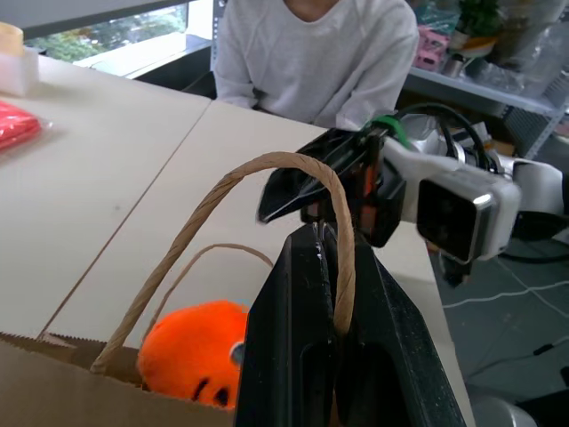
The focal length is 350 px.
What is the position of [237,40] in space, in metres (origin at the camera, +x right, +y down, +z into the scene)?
(-0.118, -0.415, 0.837)

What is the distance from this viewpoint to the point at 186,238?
11.1 cm

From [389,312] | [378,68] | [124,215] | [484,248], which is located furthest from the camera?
[378,68]

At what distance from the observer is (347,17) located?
29.45 inches

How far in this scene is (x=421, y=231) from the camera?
0.704ft

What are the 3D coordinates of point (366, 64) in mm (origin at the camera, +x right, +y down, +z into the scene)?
(177, -333, 781)

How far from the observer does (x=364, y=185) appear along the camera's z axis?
0.648 ft

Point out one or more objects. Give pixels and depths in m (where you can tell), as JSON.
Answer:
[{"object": "paper bag", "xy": [52, 379]}, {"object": "bag handle", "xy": [268, 160], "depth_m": 0.090}]

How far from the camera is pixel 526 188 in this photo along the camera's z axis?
0.327 m

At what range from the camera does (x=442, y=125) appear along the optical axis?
0.874 feet

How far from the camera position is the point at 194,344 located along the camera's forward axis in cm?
19.6

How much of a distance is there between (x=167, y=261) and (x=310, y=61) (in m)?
0.793

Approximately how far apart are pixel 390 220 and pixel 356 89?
0.683 meters

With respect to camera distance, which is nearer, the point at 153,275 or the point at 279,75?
the point at 153,275

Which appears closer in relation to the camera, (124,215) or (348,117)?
(124,215)

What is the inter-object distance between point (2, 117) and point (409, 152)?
497 millimetres

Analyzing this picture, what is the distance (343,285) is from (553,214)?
0.346 metres

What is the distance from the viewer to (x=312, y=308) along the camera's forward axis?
0.205ft
